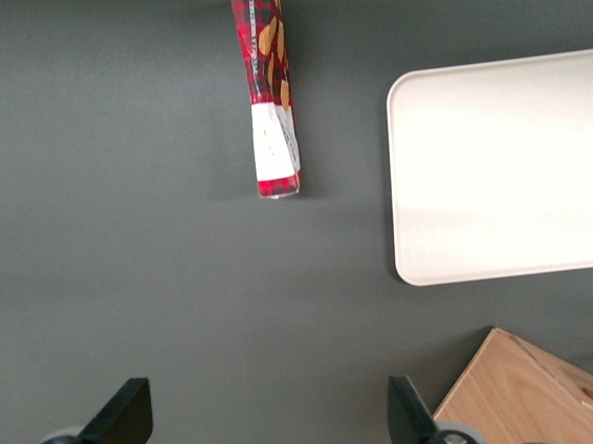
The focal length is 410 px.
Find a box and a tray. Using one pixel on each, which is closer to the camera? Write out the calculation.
Box: pixel (269, 98), depth ≈ 39.4 cm
Tray: pixel (513, 161), depth ≈ 50.2 cm
Comparison: 39.4 < 50.2
Closer: box
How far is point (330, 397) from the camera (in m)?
0.599
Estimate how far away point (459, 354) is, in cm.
57.7
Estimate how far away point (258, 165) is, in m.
0.412
